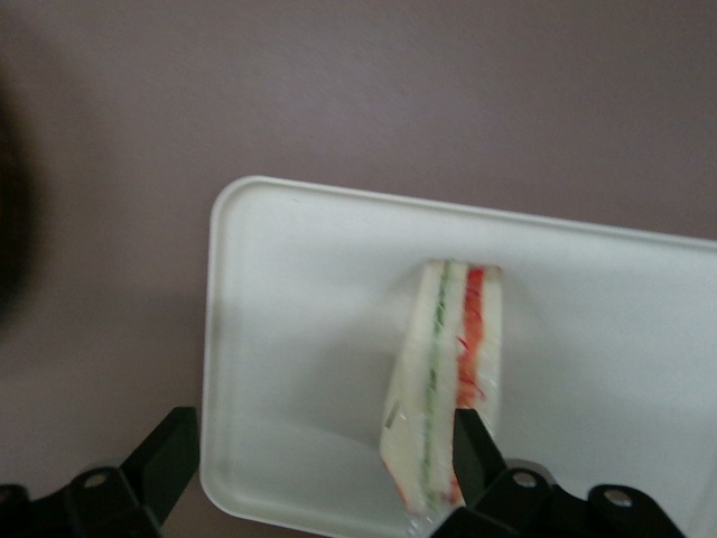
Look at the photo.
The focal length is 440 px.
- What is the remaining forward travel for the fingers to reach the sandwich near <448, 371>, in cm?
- 7.7 cm
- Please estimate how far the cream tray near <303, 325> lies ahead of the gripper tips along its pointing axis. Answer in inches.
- 5.9 in
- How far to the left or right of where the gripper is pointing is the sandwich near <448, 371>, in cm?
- right by 6.1 cm
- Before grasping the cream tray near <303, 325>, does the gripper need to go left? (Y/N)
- Y
